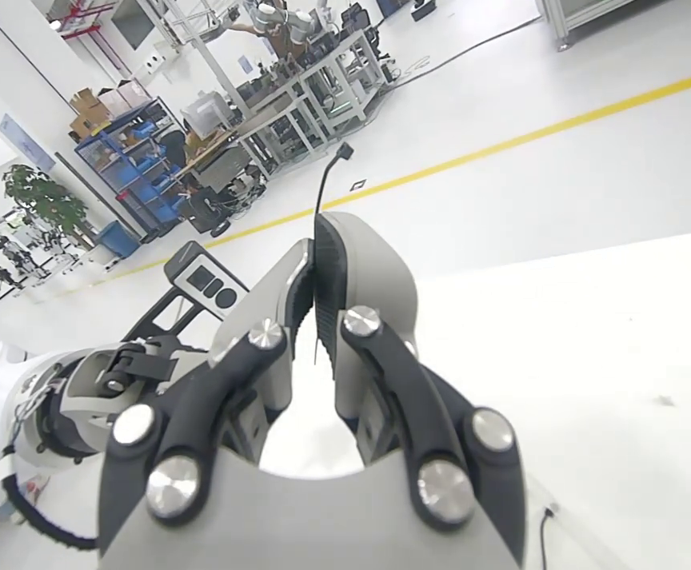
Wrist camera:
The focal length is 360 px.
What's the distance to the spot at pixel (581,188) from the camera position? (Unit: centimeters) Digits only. 149.0
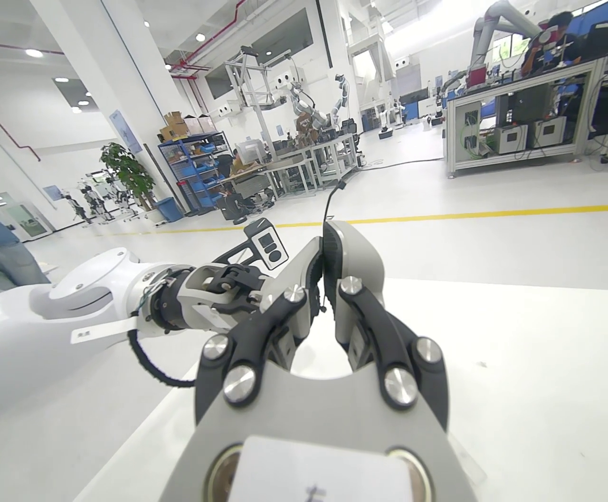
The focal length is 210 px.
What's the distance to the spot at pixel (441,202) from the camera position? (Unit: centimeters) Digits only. 226.4
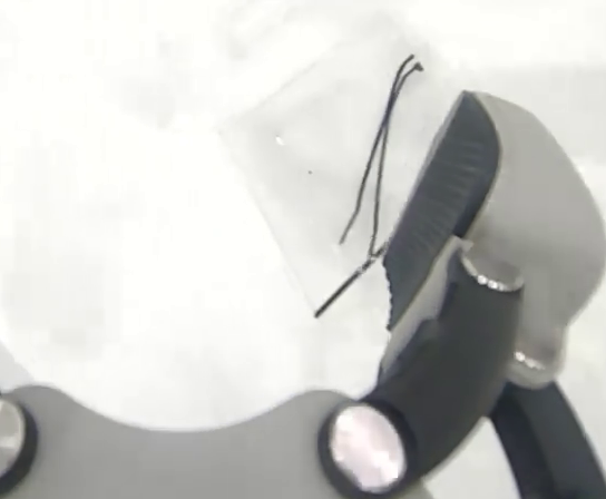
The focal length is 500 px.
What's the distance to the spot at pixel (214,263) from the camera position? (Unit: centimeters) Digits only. 28.7
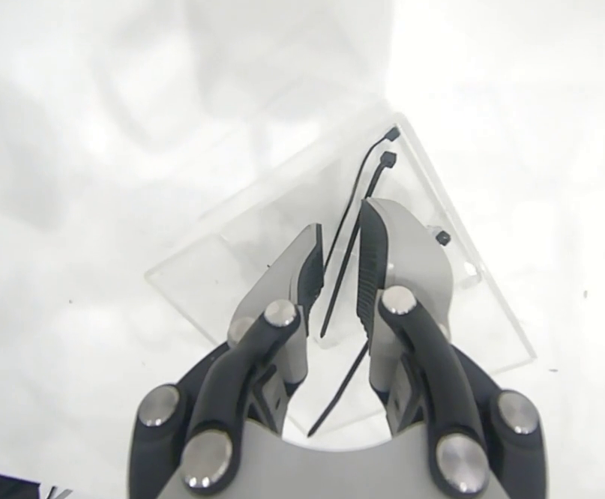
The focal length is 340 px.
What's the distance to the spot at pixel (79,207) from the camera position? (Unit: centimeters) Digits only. 15.4
